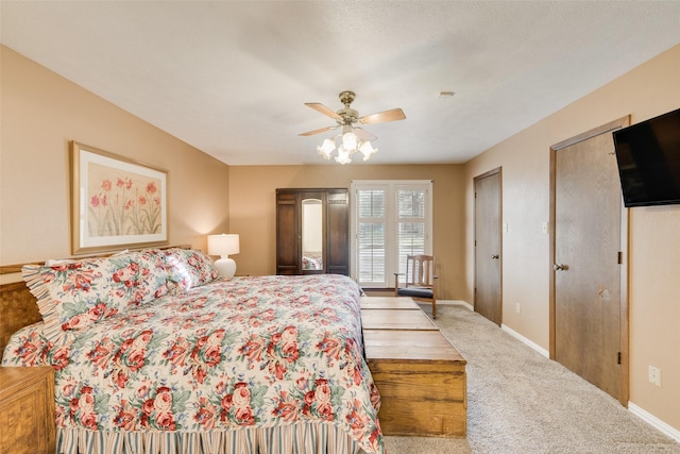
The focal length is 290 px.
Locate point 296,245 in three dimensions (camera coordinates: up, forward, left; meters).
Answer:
(-0.30, 4.84, 0.71)

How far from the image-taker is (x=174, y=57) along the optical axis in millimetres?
1876

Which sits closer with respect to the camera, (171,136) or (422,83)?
(422,83)

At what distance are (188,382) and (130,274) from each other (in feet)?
3.21

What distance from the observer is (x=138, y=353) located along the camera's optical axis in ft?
5.06

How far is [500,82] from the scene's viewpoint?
2203mm

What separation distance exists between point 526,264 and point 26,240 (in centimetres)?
436

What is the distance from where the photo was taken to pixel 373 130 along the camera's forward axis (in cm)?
327

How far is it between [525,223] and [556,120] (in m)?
1.10

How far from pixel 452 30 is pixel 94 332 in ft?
8.55

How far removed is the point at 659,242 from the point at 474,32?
1.80 metres

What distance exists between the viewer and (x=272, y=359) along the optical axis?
1.54 m

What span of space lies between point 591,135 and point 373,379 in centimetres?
258

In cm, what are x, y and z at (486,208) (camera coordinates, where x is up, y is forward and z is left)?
(26, 421, -211)

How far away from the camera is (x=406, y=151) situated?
163 inches

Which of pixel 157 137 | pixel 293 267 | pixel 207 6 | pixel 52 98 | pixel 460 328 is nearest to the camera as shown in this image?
pixel 207 6

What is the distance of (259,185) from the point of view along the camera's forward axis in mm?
5004

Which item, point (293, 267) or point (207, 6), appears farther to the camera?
point (293, 267)

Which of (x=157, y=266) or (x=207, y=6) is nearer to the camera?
(x=207, y=6)

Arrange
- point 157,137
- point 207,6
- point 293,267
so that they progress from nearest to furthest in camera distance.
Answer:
1. point 207,6
2. point 157,137
3. point 293,267

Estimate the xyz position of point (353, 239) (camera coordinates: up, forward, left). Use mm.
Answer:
(-215, 4930, -224)

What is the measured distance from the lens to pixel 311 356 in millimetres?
1547

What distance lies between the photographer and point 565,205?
271 cm
